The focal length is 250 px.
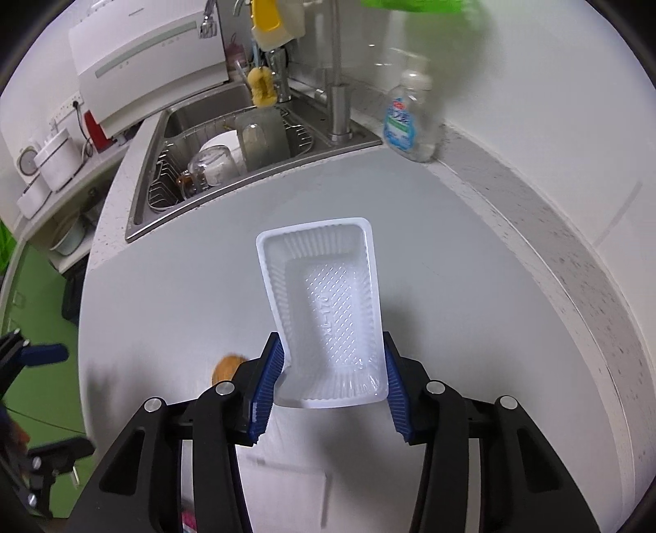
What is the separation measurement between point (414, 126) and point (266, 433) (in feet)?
1.180

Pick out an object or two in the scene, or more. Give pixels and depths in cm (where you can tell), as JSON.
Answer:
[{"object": "white ribbed plastic tray", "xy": [328, 304], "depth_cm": 13.1}, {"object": "upturned glass", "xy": [209, 164]}, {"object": "steel sink", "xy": [230, 123]}, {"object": "yellow sponge", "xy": [260, 84], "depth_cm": 36.2}, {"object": "soap bottle", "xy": [408, 119], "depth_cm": 26.4}, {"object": "tap", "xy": [338, 82], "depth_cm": 27.6}]

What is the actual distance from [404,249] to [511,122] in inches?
7.83

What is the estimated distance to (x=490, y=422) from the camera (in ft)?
0.197

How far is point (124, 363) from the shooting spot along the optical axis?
17.1 centimetres

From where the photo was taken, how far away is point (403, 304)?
7.81 inches

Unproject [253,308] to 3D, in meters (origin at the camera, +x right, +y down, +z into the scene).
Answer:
(-0.063, 0.025, 0.201)

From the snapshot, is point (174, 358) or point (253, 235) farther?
point (253, 235)

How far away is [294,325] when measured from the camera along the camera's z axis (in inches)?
4.85

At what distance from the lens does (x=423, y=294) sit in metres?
0.202

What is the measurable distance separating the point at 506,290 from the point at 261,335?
226mm

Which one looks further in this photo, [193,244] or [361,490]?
[193,244]

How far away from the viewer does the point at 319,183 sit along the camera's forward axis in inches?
11.25

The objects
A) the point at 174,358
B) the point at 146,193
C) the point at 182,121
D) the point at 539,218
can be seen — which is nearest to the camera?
the point at 174,358

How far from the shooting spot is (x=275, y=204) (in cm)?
26.9

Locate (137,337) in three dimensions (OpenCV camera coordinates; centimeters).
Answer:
(-18.6, 5.7, 18.6)

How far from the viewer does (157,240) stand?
252mm

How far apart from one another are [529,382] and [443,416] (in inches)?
6.71
